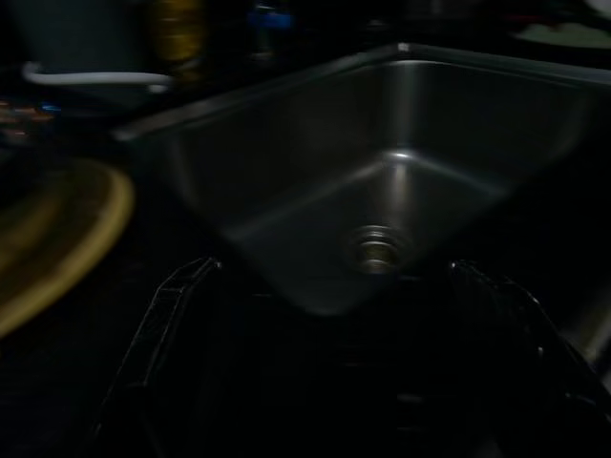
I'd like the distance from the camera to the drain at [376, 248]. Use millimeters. 597 mm or so.
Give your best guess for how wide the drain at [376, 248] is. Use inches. Around 3.6 in, I'd say.
